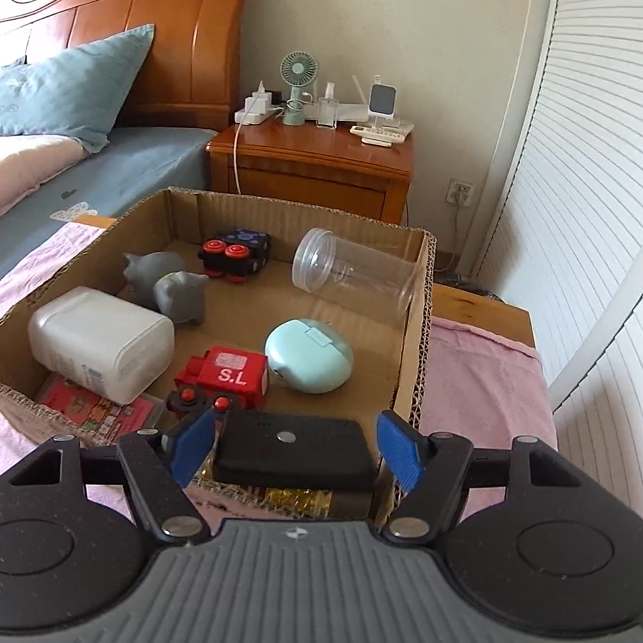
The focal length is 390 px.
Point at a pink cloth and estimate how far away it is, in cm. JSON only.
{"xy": [485, 390], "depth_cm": 26.9}
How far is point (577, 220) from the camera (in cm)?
57.1
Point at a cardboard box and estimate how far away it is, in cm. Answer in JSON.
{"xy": [176, 220], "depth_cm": 35.2}
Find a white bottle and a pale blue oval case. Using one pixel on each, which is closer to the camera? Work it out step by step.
White bottle: at (104, 343), depth ≈ 19.9 cm
Pale blue oval case: at (308, 355), depth ≈ 23.3 cm
Depths: 19.9 < 23.3
Answer: white bottle
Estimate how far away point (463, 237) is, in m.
1.21
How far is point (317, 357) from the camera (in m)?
0.23
